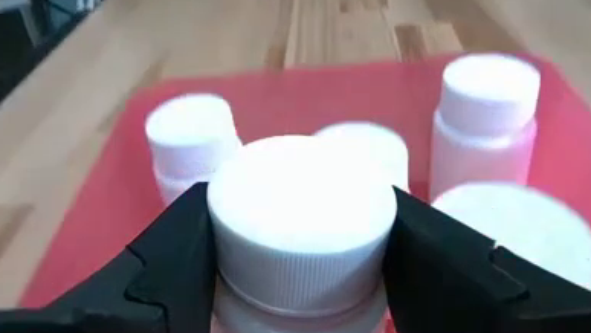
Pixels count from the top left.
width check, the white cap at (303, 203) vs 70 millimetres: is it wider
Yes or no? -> no
